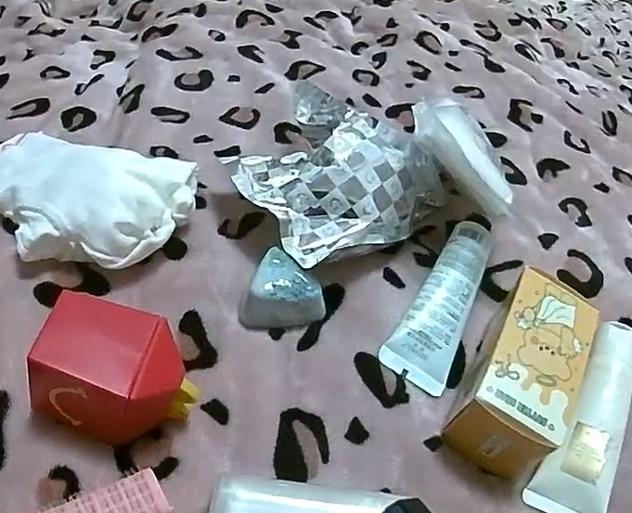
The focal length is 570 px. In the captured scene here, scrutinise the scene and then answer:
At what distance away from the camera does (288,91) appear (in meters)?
0.429

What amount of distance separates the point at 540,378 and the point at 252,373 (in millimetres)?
132

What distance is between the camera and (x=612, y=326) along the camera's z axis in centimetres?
27.9

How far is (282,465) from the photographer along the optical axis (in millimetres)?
235

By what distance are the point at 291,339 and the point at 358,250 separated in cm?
6.1

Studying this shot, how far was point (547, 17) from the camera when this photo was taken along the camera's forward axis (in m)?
0.700

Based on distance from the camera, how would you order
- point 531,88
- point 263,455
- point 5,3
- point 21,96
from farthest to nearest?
point 5,3 > point 531,88 > point 21,96 > point 263,455

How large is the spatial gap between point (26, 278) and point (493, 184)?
25.3 cm

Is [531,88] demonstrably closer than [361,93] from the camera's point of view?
No

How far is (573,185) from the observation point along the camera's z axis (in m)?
0.396

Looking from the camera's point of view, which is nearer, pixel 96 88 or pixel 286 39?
pixel 96 88

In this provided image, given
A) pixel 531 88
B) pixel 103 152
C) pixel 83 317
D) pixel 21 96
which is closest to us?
pixel 83 317

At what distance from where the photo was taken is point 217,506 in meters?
0.191

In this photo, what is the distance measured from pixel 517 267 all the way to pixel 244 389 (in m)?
0.177

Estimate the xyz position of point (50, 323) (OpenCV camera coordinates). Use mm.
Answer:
(-104, 25, 206)

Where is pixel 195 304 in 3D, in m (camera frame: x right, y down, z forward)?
(-0.061, 0.024, 0.282)

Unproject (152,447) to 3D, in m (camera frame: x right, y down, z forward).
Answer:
(-0.069, 0.083, 0.229)

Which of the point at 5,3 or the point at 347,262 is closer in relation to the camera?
the point at 347,262

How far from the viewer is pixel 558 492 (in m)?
0.239

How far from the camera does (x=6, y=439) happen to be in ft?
0.695

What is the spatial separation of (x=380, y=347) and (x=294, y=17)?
38.8cm

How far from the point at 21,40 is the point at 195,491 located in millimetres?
457

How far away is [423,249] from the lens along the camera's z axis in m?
0.333
